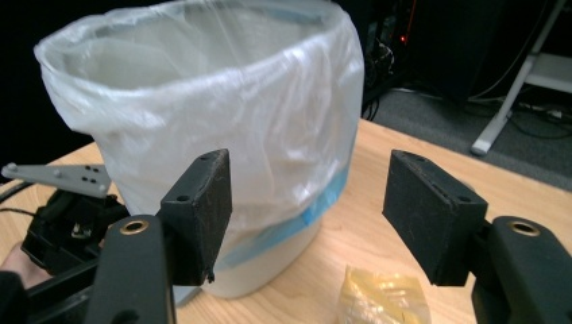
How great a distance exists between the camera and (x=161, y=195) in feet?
0.551

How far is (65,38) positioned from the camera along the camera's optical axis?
8.58 inches

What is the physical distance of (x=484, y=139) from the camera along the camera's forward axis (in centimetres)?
140.8

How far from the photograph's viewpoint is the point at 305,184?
0.731ft

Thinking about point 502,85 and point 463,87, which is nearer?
point 463,87

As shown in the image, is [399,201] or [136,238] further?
[399,201]

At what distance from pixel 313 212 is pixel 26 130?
1219 mm

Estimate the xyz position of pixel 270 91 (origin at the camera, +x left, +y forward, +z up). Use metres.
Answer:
(0.008, 0.153, 0.037)

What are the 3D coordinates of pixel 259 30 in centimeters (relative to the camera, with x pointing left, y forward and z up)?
(2.7, 30.8, 13.8)

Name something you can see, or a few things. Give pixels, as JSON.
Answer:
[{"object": "clear plastic bag", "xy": [223, 122]}]

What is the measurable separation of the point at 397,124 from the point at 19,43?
5.262 feet

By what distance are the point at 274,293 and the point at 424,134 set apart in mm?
1456

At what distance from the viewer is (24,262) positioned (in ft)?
0.887

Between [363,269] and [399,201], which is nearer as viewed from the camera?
[399,201]

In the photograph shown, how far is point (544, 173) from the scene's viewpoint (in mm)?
1270

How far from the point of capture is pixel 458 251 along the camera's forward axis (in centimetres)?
7.4

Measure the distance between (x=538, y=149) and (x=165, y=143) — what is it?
5.850ft

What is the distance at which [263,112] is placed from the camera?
0.154 metres
